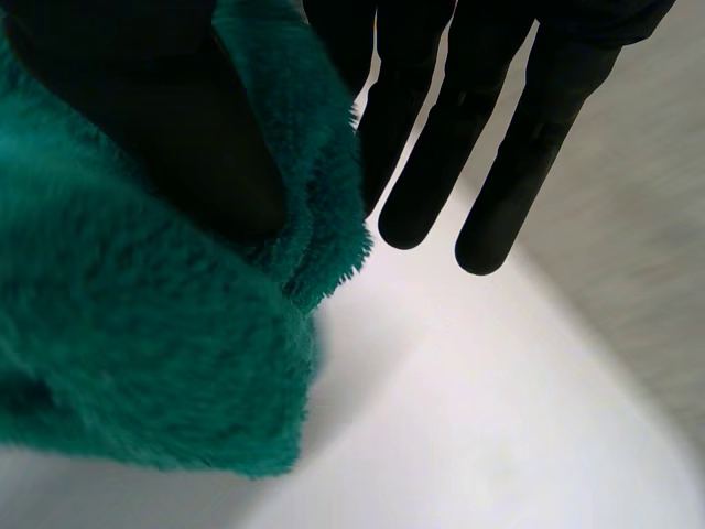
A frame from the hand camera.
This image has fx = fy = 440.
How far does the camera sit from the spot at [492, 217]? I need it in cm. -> approx. 12.9 cm
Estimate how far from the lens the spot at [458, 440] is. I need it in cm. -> approx. 28.6 cm
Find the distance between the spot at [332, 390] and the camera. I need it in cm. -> approx. 24.6 cm
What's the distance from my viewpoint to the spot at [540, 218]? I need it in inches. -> approx. 24.0 in
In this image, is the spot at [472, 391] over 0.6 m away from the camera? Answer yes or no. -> no
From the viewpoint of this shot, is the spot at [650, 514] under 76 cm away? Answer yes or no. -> yes
